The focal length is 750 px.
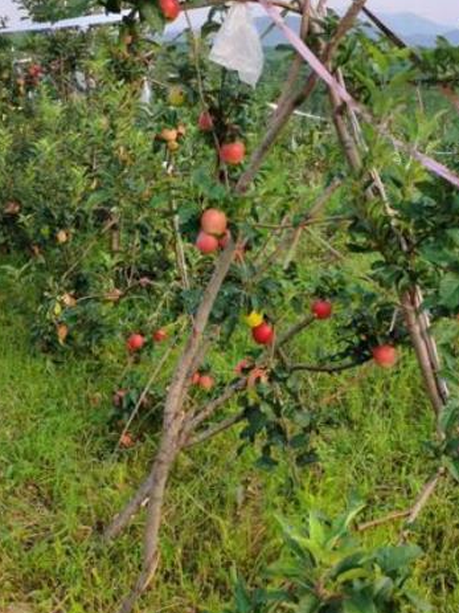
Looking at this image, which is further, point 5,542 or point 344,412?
point 344,412

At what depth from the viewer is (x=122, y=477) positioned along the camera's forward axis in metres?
2.49

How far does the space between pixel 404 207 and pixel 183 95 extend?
633 mm

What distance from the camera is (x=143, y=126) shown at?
273 centimetres

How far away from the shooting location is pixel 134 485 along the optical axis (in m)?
2.51

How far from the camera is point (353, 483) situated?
2.36 meters

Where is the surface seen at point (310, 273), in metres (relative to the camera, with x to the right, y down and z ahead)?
(0.32, -0.14, 2.99)

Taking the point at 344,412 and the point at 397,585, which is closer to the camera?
the point at 397,585

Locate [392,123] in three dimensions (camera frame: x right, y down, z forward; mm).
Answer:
(314, -351, 1404)

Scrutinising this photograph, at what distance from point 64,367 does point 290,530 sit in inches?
91.4

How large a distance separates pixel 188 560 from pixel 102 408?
0.87 m

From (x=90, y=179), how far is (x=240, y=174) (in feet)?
5.27

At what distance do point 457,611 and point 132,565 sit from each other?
2.75ft

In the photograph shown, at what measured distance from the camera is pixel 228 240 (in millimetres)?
1683

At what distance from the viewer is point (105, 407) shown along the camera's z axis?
9.60ft

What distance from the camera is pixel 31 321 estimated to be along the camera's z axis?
3.74 meters

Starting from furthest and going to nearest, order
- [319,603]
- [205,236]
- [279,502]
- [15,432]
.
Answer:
[15,432] > [279,502] > [205,236] > [319,603]

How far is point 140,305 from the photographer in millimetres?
3036

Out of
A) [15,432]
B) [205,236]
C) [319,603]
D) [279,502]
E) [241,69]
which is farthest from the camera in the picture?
[15,432]

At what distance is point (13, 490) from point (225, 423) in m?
0.83

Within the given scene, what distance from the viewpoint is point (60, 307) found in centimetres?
310

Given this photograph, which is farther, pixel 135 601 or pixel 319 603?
pixel 135 601

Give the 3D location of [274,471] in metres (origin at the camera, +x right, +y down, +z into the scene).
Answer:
(0.14, 0.50, 2.46)
